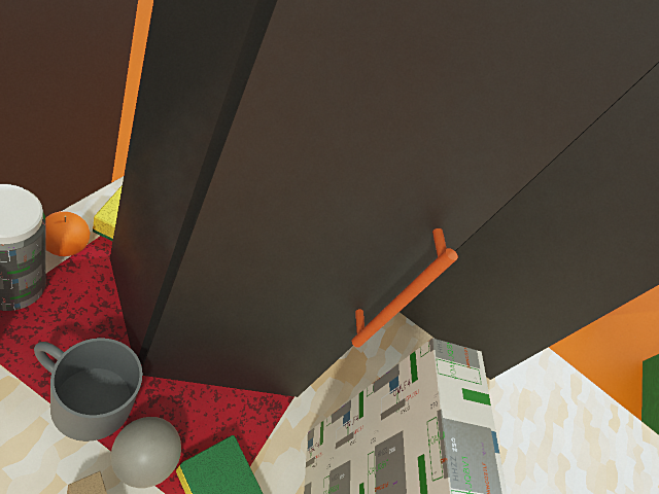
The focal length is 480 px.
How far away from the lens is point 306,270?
1.405 feet

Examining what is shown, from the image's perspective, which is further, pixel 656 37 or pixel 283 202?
pixel 283 202

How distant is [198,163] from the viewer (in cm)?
34.9

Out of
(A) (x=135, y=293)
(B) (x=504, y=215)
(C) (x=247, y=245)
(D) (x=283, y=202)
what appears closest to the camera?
(D) (x=283, y=202)

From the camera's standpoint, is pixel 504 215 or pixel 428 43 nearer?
pixel 428 43

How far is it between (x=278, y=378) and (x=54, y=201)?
36.49 inches

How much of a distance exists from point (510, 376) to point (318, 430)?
42.8cm

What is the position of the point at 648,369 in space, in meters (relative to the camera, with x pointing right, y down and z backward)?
(1.547, 0.597, -2.338)

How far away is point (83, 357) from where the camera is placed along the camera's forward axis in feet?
1.781

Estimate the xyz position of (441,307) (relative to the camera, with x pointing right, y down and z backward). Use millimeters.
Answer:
(184, 99, -793)

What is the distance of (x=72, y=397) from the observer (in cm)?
55.0

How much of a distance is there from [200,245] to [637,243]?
1.717 ft

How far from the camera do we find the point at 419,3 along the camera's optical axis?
245mm

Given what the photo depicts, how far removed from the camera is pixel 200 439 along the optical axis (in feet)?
1.923

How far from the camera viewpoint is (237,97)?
0.994 ft

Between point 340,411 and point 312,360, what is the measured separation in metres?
0.069

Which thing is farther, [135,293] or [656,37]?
[135,293]

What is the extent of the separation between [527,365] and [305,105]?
79.4 cm

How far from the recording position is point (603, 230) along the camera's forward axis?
600mm

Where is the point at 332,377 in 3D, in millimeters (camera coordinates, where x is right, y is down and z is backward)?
(4, 194, -716)

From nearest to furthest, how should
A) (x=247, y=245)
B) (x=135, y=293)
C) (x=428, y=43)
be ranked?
(x=428, y=43) → (x=247, y=245) → (x=135, y=293)

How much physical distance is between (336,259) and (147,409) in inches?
13.15

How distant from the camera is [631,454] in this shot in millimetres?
891
